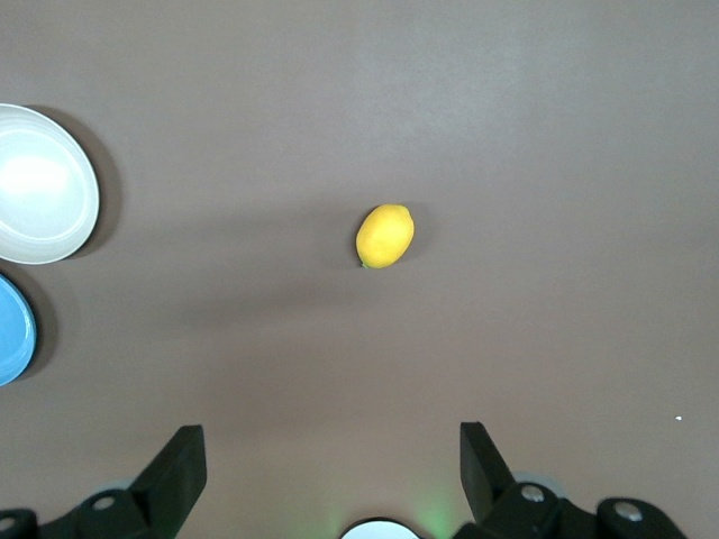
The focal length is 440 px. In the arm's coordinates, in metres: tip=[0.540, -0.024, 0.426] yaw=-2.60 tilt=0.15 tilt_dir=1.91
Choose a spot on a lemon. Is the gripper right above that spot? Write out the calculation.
Lemon: pixel (385, 233)
Spot straight below the gripper: (359, 237)
Gap right in the image ≈ 0.032 m
Gap up in the image ≈ 0.009 m
Image right, in the arm's axes = (cos(yaw), sin(yaw)) = (cos(-2.60), sin(-2.60)) = (-0.857, -0.516)
Image up, in the arm's axes = (-sin(yaw), cos(yaw)) = (0.516, -0.857)
Move = gap right · image right + gap up · image up = 0.032 · (-0.857, -0.516) + 0.009 · (0.516, -0.857) = (-0.023, -0.024) m
New position = tip + move = (0.540, -0.024) + (-0.023, -0.024) = (0.517, -0.048) m
Distance to move = √((-0.023)² + (-0.024)²) = 0.033 m
Lined up (within 0.02 m)? 0.033 ≥ 0.02, so no
